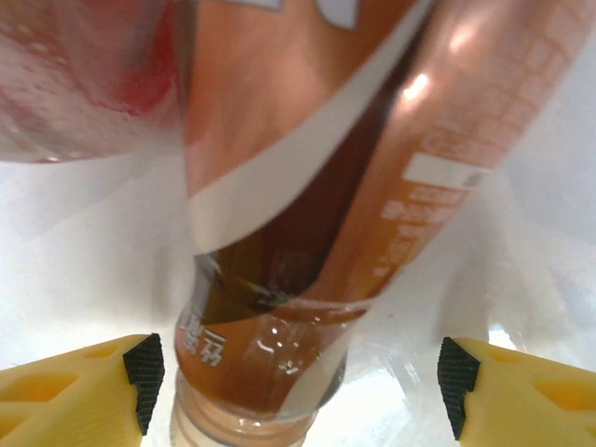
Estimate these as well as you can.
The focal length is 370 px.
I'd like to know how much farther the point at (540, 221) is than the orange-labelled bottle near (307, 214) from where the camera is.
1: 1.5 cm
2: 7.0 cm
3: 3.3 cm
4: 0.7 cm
3

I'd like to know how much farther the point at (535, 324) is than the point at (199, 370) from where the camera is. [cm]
2.3 cm

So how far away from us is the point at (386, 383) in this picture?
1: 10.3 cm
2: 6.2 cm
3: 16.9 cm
1

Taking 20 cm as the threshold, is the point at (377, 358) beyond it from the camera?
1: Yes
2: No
2

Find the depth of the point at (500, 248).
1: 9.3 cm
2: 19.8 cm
1

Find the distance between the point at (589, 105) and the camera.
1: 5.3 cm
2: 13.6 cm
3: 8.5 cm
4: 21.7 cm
3

